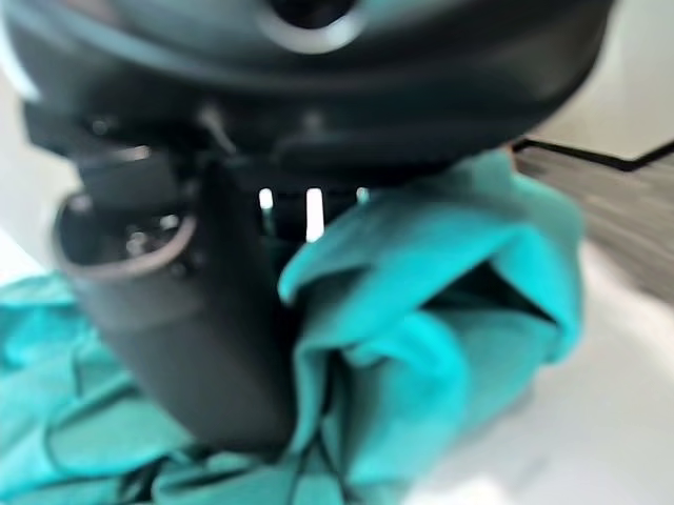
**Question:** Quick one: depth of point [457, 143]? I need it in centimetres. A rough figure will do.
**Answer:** roughly 7 cm

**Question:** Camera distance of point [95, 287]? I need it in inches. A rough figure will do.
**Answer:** roughly 3 in

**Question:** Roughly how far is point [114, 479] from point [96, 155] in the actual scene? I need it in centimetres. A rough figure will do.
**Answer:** roughly 10 cm

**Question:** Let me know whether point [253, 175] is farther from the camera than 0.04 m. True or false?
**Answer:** true

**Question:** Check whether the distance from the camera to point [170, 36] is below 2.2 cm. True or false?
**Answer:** false

